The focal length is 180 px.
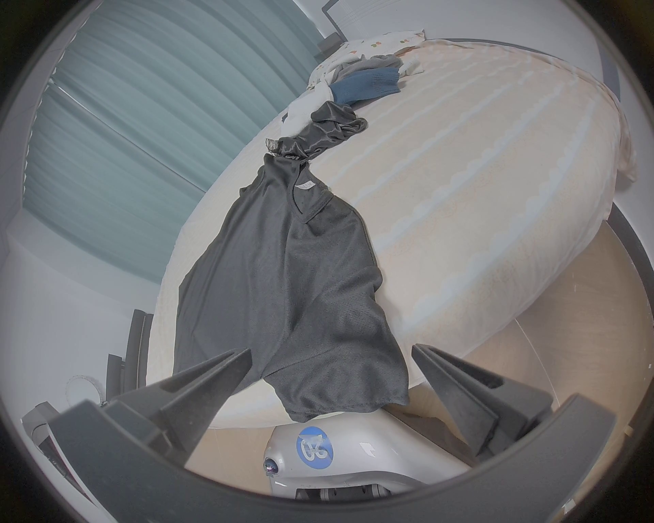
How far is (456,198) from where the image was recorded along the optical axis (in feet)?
0.483

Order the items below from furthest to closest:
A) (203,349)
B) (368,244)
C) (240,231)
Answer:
(240,231) > (203,349) > (368,244)

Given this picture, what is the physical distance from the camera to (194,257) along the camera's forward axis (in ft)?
1.892

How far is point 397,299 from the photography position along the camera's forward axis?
0.481ft

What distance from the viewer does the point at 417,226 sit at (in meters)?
0.162

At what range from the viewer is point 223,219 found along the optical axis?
53.3 centimetres

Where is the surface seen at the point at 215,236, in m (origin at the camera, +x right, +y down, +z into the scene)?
(-0.363, -0.081, 0.513)

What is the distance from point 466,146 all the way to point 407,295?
0.661 feet

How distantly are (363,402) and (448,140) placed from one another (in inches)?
12.39

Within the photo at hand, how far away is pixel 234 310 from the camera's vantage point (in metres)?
0.275

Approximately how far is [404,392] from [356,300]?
8.9cm

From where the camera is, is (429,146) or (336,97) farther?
(336,97)

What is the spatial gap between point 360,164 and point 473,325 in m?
0.251

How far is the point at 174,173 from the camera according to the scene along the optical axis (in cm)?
119.3

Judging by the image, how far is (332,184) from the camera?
26.6 cm

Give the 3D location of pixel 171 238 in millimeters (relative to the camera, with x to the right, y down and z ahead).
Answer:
(-1785, -255, 1609)

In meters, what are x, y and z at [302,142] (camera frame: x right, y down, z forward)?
(-0.052, -0.259, 0.339)

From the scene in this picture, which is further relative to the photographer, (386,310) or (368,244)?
(368,244)

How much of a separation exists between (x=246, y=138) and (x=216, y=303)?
1.570 meters

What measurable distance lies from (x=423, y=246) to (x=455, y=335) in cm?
8.2

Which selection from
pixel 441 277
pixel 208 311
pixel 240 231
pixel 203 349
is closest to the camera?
pixel 441 277

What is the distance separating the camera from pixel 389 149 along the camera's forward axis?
0.229m
